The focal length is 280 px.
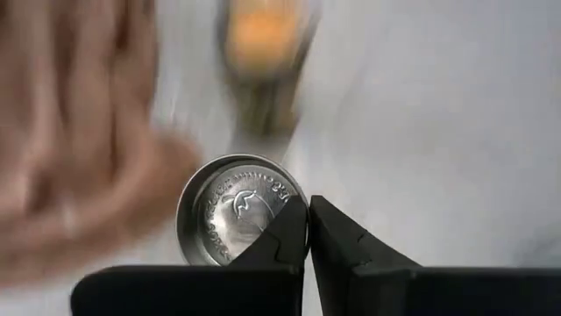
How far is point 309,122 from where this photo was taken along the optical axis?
0.238 meters

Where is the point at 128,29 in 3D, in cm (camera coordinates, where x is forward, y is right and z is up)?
(23.1, -12.7, 10.8)

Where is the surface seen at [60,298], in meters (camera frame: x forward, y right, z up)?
(0.193, -0.153, -0.095)

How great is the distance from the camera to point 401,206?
0.220 m

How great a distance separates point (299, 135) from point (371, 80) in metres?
0.084

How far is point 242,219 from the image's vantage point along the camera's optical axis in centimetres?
11.2

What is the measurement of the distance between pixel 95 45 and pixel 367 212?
238mm

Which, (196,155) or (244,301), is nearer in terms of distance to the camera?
(244,301)

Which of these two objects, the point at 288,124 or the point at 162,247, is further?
the point at 288,124

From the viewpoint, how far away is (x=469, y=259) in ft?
0.689

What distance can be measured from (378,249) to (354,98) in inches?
7.86

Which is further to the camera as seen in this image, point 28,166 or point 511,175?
point 511,175

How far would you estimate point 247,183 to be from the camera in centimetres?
11.2

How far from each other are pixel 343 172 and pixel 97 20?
22.0 centimetres

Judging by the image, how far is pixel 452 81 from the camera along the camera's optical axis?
10.02 inches

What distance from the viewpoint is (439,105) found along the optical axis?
0.247 m

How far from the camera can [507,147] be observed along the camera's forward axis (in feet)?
0.779

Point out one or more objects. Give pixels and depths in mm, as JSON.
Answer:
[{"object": "small round lid", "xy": [238, 211], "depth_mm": 113}]
